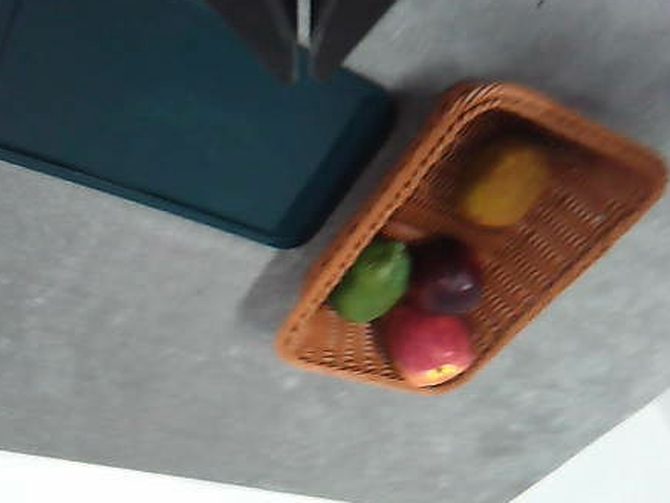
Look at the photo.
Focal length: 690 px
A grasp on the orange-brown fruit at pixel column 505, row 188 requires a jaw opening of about 6 centimeters.
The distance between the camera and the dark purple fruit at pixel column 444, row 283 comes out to 53 centimeters.
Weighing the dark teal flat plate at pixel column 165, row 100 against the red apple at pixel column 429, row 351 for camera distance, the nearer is the dark teal flat plate.
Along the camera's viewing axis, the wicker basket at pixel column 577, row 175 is 54 centimeters out.
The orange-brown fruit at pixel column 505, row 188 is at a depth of 48 centimeters.
